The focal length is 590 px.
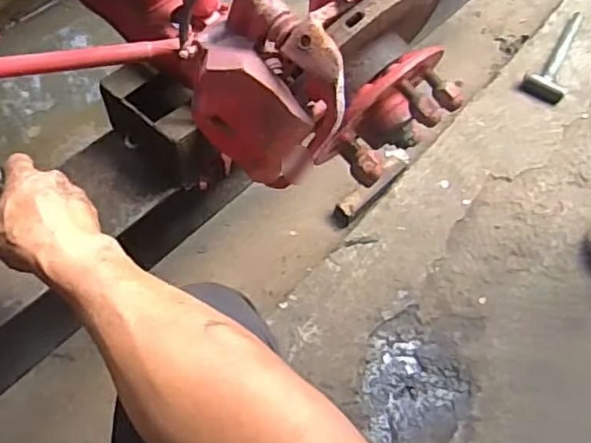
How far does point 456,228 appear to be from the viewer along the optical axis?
1.06 m

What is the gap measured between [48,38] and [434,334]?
1.12 metres

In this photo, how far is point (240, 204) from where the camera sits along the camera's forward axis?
1.15 m

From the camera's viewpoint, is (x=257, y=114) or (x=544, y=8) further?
(x=544, y=8)

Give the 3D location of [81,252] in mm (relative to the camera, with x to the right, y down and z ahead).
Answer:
(-159, 23, 447)

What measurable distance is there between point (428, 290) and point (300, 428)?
707mm

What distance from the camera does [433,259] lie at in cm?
103.1

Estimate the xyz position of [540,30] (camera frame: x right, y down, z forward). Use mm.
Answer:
(567, -442, 1336)

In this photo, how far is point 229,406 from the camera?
1.137ft

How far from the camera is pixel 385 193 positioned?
3.585ft

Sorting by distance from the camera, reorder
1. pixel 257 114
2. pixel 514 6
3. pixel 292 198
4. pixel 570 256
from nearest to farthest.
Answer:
pixel 257 114 < pixel 570 256 < pixel 292 198 < pixel 514 6

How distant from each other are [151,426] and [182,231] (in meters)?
0.46

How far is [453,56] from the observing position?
1.40m

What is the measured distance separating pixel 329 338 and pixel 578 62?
0.83m

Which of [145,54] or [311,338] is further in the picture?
[311,338]

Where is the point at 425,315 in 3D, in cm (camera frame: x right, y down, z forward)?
(21.1, 15.1, 98.1)

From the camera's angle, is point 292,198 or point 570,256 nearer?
point 570,256

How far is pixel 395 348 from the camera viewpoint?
3.126 ft

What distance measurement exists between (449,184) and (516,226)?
139 millimetres

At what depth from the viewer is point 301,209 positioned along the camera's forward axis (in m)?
1.14

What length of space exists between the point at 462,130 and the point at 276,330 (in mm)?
552

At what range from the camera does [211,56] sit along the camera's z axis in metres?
0.47

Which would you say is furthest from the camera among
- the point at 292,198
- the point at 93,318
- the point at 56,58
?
the point at 292,198
